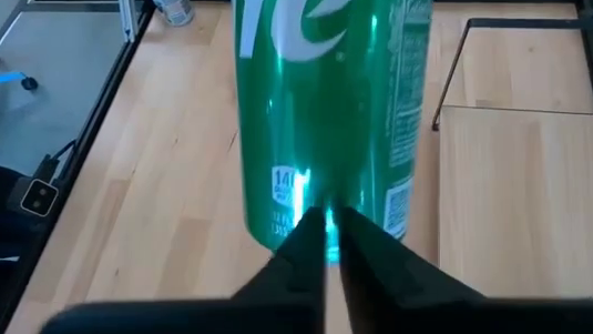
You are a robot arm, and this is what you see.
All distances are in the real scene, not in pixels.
the spot at (238, 171) distance from the spot at (268, 14) ... 41.1 centimeters
camera range to the spot at (238, 171) ... 50.6 centimeters
the spot at (65, 14) camera depth ... 214.2 centimeters
direct distance the spot at (176, 225)–the spot at (307, 251) ... 44.3 centimeters
